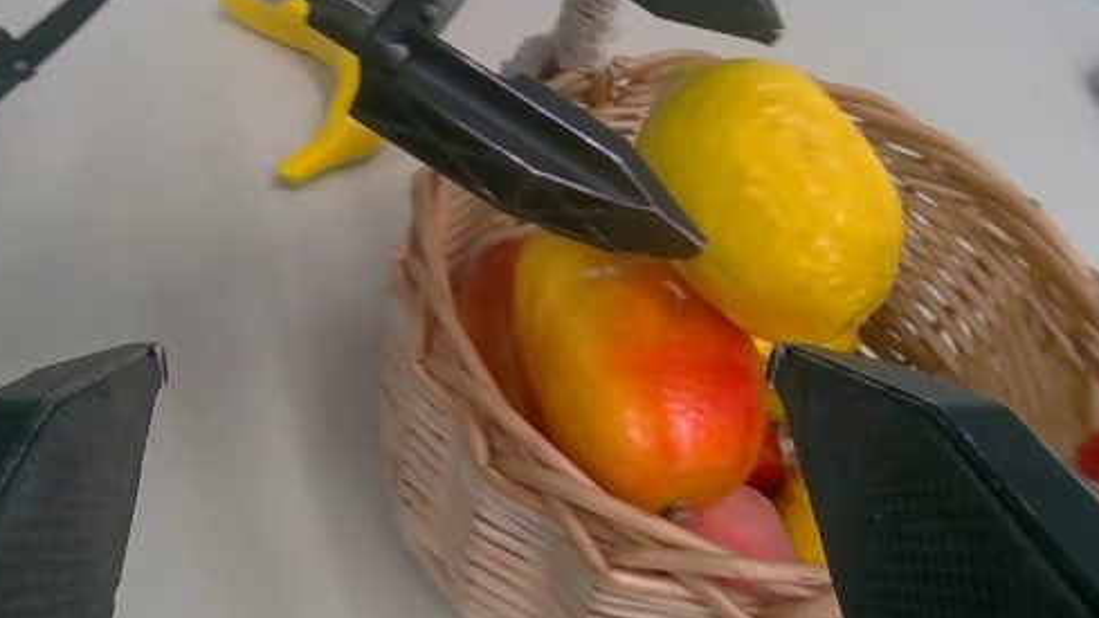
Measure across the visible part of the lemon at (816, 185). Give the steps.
Physical size ~ 4.2 cm
Endpoints: (700, 226), (880, 164)
Size in the image = sqrt((880 - 700)**2 + (226 - 164)**2) = 190 px
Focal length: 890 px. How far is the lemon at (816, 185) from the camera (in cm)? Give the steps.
Depth = focal length * physical size / size in the image = 890 * 4.2 / 190 = 19.7 cm
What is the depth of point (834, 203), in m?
0.185
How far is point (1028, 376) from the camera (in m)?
0.261
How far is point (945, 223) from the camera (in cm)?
29.0
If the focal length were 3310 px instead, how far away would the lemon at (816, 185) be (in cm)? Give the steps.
Depth = focal length * physical size / size in the image = 3310 * 4.2 / 190 = 73.2 cm
